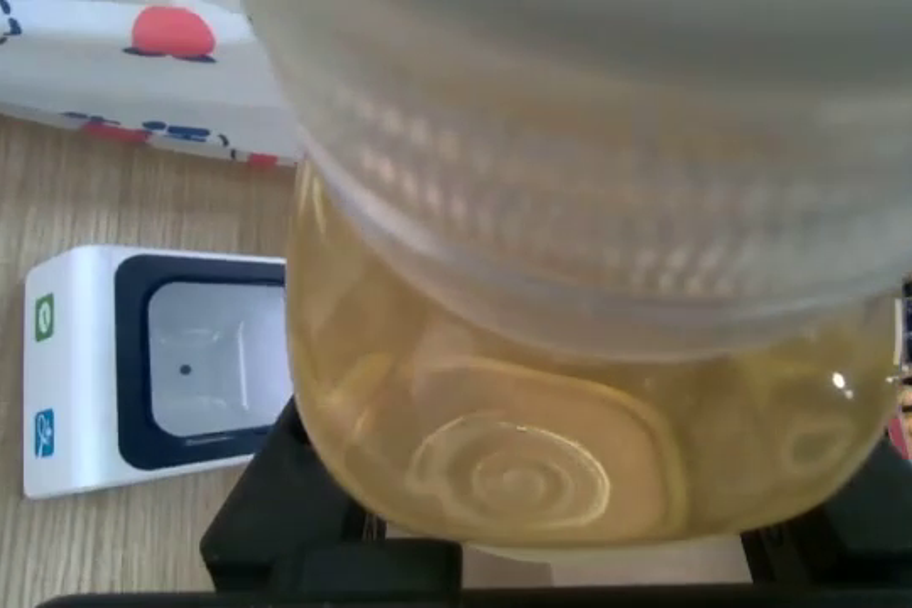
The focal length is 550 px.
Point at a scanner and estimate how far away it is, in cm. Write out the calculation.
Pixel: (149, 365)
Endpoints: (157, 250), (157, 478)
Apparent size = 478 - 250 = 228 px
Real size ≈ 9.3 cm
Depth = focal length · real size / apparent size = 550 · 9.3 / 228 = 22.4 cm
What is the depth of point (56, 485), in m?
0.204
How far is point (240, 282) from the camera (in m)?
0.255
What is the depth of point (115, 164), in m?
0.281
